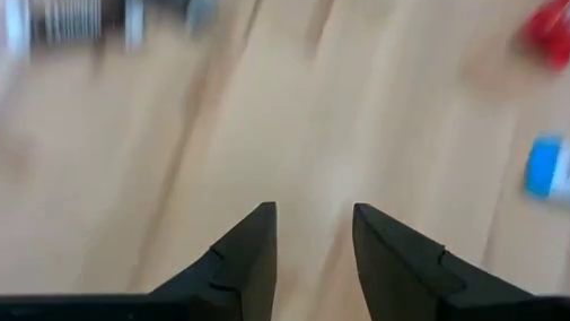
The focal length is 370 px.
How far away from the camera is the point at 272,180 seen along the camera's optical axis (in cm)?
21.7

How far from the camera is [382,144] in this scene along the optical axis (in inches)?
8.69

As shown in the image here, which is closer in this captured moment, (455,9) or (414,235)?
(414,235)

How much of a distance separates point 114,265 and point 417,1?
0.25m

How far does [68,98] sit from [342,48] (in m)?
0.17

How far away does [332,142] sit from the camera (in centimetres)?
22.0

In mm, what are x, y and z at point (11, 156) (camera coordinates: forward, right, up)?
(215, -163, 2)

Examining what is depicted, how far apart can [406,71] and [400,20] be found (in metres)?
0.03

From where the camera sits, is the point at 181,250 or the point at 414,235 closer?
the point at 414,235

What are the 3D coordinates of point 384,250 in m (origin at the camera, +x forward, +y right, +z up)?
(0.080, 0.022, -0.020)

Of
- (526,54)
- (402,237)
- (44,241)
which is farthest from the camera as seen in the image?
(526,54)

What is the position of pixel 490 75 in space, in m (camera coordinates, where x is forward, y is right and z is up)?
(0.228, 0.129, 0.054)

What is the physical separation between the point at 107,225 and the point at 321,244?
12.4 centimetres

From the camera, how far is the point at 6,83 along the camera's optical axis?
0.22m

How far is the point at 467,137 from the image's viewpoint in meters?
0.22

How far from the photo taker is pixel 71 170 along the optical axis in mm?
215

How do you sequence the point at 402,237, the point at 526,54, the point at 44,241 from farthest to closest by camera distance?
1. the point at 526,54
2. the point at 44,241
3. the point at 402,237

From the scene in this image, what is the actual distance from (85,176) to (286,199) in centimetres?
11.9

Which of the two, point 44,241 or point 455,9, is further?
point 455,9

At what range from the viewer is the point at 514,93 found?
22.7 cm

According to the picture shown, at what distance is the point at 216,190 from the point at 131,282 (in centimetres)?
7.0

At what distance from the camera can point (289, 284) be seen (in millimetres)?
209

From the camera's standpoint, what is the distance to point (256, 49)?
22.7 centimetres
